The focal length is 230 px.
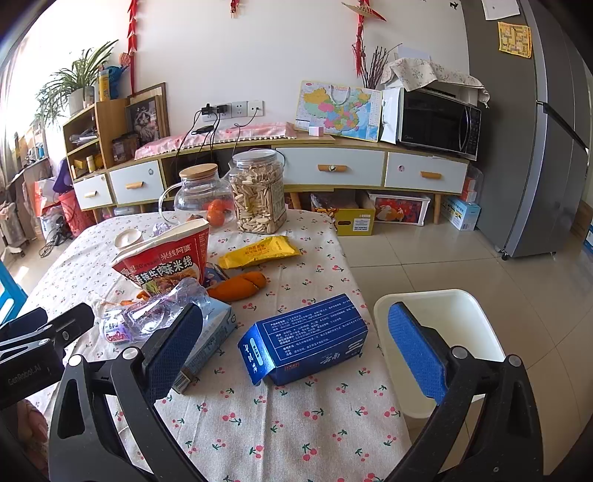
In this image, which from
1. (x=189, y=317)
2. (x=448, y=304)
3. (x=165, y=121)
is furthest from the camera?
(x=165, y=121)

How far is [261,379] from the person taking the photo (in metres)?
0.183

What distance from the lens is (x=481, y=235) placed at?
0.994 meters

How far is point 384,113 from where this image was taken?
89.1cm

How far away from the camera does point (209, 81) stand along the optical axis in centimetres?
92.5

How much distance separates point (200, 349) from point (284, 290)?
0.144 metres

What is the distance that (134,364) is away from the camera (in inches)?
2.29

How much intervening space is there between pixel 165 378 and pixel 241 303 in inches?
9.08

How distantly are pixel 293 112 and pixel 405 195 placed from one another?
0.705 meters

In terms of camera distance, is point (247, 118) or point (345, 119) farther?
point (247, 118)

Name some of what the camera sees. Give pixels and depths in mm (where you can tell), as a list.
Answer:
- blue box (308,337): 205 mm
- yellow wrapper (259,252): 377 mm
- grey fridge (526,130)
- white bin (437,315): 382 mm
- low sideboard (334,167): 925 mm
- microwave (437,122): 749 mm

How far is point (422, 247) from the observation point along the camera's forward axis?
0.931 m

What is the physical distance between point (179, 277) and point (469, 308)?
0.491m

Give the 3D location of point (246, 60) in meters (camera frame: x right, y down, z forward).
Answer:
(-0.256, -0.927, 0.878)

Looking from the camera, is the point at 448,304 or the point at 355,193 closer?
the point at 448,304

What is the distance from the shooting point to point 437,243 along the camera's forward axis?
957 mm

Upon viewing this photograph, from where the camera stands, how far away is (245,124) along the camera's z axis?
1.070m

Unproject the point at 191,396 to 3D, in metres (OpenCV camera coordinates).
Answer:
(-0.109, 0.159, 0.177)
